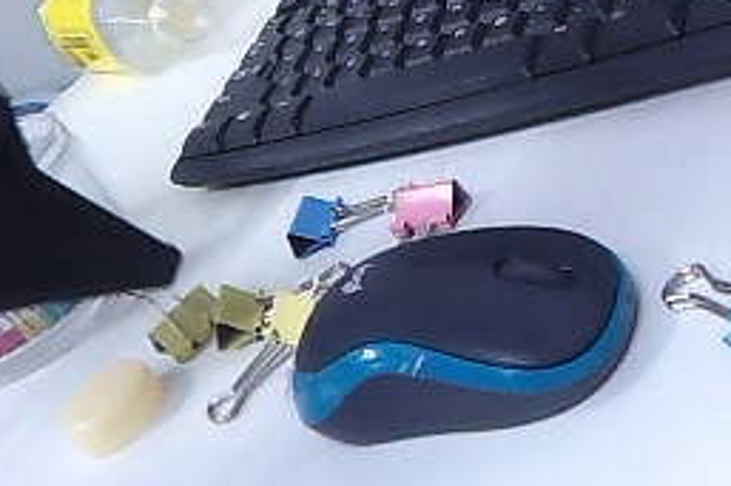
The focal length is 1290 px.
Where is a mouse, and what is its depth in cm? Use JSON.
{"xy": [482, 328], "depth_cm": 31.9}
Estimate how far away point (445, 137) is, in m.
0.478
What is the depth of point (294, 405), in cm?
35.4
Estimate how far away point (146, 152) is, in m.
0.660
